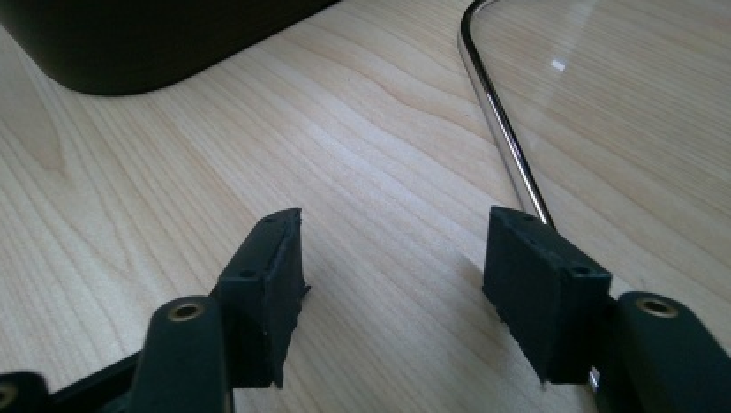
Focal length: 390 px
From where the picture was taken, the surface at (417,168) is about 12.9 cm away.
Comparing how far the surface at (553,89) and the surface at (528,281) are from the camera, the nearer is the surface at (528,281).
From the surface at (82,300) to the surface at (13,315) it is 1.8 cm.
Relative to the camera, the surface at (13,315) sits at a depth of 10.3 cm.
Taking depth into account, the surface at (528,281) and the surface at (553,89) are 10.5 cm apart.
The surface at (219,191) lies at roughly 12.4 cm from the camera.
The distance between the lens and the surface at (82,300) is 10.5 cm.
